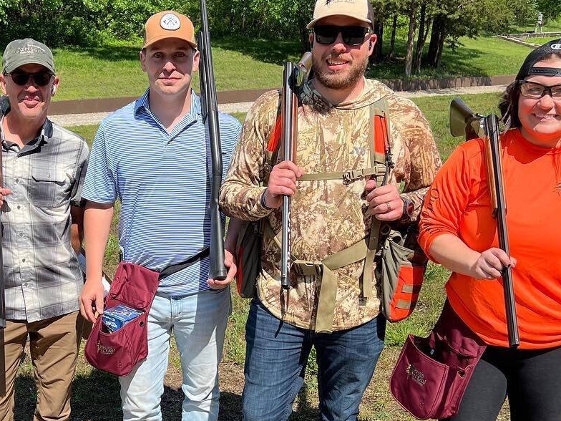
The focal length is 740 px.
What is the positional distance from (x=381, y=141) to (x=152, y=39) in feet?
3.56

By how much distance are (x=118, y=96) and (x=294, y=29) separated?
22014 millimetres

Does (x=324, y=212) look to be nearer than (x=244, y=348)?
Yes

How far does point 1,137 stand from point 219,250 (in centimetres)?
112

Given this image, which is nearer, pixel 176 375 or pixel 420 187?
pixel 420 187

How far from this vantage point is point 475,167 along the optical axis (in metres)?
3.08

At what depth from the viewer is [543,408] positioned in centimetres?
309

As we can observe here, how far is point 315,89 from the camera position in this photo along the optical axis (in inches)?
128

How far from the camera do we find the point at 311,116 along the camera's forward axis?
322 centimetres

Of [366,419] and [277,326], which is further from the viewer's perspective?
[366,419]

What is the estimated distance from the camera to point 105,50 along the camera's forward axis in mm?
34777

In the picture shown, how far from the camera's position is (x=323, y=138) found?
3.20 meters

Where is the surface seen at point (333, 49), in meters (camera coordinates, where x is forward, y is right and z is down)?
(3.11, 0.21, -0.64)

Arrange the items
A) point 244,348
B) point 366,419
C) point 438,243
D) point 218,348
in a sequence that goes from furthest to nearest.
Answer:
point 244,348 → point 366,419 → point 218,348 → point 438,243

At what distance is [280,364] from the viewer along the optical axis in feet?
10.9

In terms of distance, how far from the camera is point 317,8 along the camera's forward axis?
3.12 meters

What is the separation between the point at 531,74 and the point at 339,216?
0.90 m

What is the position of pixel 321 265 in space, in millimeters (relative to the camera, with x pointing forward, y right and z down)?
(3216, 173, 239)

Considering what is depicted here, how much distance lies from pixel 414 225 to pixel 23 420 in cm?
297

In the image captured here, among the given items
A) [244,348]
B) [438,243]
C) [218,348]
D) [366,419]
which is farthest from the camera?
[244,348]

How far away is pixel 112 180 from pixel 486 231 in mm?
1641

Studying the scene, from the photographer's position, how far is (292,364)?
3367mm

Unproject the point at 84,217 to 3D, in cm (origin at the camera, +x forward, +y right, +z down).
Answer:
(349, -93, 3)
